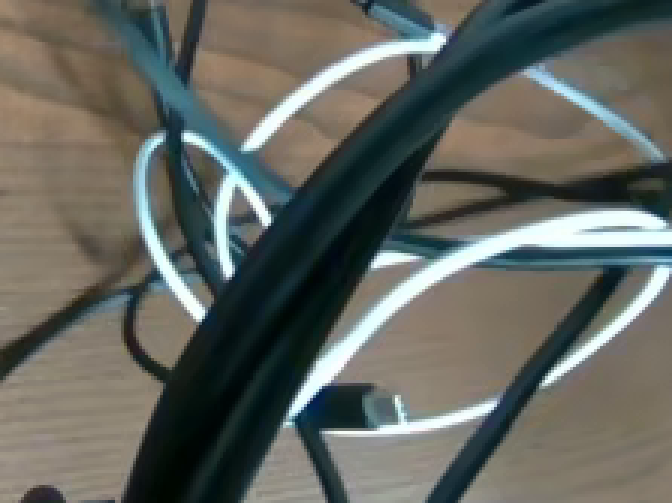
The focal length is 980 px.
**Question:** Which has the larger depth value, the surface at (266, 31) or the surface at (236, 338)?
**Answer:** The surface at (266, 31).

**Question:** Which is closest to the camera between the surface at (658, 109) and the surface at (477, 272)?
**Answer:** The surface at (477, 272).

**Question:** In this picture, how far from the camera is the surface at (492, 308)?
**Answer:** 0.469 metres.

**Question:** distance camera the surface at (13, 299)
**Answer:** 0.292 metres.

**Question:** What's the z-distance of the surface at (122, 4) from the camera?
**Answer:** 0.306 metres.

**Question:** Estimate the distance that separates the surface at (492, 308) and the surface at (266, 31).
**Answer:** 0.183 metres.

